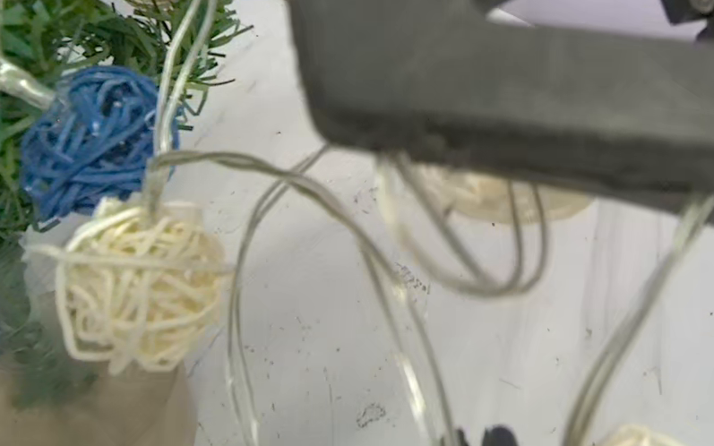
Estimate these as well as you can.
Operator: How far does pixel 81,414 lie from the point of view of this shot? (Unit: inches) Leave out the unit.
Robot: 10.8
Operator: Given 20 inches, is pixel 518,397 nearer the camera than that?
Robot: yes
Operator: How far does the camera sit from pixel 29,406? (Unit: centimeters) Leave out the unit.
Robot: 27.8
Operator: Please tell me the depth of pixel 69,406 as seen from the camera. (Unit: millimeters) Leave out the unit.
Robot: 278
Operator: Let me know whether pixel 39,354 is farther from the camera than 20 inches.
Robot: no
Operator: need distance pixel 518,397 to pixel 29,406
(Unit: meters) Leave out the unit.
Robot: 0.214
